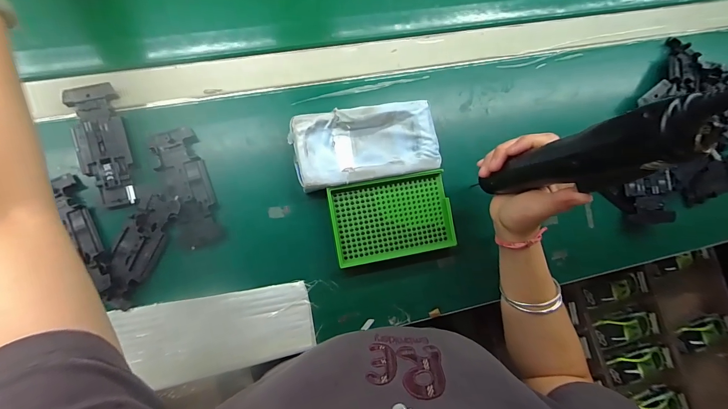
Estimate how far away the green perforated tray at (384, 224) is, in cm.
39.1
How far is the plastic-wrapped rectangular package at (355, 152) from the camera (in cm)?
38.4
